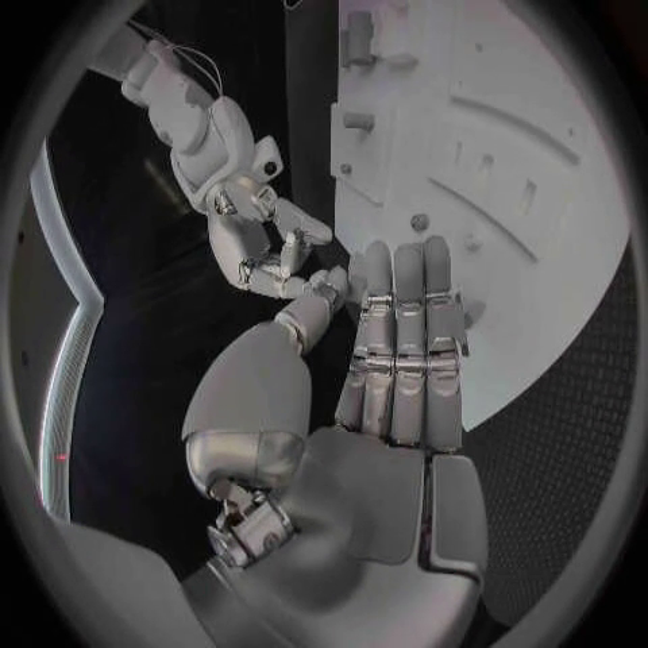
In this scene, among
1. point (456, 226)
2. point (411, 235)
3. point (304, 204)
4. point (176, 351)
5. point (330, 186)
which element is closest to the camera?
point (456, 226)

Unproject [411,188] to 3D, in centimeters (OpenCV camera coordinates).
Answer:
(9.1, -11.8, 16.5)

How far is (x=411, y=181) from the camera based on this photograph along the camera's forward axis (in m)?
0.16

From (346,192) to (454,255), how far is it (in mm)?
217

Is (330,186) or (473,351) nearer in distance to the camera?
(473,351)

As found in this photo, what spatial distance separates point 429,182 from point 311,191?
400 millimetres

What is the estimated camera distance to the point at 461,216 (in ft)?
0.41

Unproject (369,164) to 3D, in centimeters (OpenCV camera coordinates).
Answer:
(5.5, -16.6, 19.8)

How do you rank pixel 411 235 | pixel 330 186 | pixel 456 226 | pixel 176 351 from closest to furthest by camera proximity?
1. pixel 456 226
2. pixel 411 235
3. pixel 330 186
4. pixel 176 351

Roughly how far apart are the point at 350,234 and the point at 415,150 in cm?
19.0

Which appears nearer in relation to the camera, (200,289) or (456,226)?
(456,226)

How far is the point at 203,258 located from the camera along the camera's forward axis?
1100 millimetres

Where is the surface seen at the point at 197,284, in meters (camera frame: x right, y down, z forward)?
(-0.808, -0.206, 0.975)

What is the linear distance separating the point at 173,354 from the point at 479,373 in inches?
43.32

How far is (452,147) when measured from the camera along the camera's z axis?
0.334ft

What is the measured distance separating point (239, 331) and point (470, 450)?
86.5cm

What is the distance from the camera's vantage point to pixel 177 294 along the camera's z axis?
939 mm

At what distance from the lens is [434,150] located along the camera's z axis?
12.2 centimetres

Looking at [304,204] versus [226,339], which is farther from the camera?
[226,339]

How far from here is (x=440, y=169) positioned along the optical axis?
0.12 metres

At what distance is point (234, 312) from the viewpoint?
2.797 ft

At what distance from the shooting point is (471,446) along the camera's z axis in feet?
0.52

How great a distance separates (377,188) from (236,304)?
2.811ft
